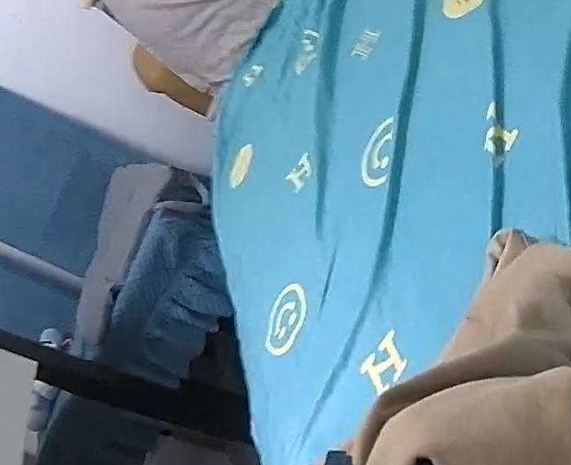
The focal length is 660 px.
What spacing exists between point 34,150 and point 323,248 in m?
1.103

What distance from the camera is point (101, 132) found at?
60.86 inches

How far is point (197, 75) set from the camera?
1259 millimetres

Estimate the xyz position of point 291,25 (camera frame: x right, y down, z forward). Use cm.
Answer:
(0.3, -33.2, 102.9)

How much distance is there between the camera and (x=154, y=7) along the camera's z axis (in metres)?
1.180

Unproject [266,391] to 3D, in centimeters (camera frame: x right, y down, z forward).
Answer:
(-2.0, 15.6, 64.3)

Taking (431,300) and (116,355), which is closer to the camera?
(431,300)

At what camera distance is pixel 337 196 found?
67.0 centimetres

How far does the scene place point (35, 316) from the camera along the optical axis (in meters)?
1.712

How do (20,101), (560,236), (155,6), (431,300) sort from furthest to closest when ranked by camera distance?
(20,101) > (155,6) > (431,300) > (560,236)

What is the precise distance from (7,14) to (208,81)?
0.528 metres

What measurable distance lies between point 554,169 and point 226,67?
0.900 m

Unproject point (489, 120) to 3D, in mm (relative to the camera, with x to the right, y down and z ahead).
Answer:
(154, -88, 487)

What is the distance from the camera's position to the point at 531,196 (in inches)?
16.58

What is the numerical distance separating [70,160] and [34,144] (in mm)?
100

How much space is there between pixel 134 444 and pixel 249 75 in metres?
0.889

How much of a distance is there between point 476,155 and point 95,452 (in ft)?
4.230

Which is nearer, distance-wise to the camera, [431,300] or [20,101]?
[431,300]

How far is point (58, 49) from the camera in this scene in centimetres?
141.2

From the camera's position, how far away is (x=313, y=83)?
0.854 metres

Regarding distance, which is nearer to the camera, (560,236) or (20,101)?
(560,236)

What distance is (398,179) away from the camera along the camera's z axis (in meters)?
0.571

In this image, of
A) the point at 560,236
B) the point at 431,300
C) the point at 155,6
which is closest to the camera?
the point at 560,236
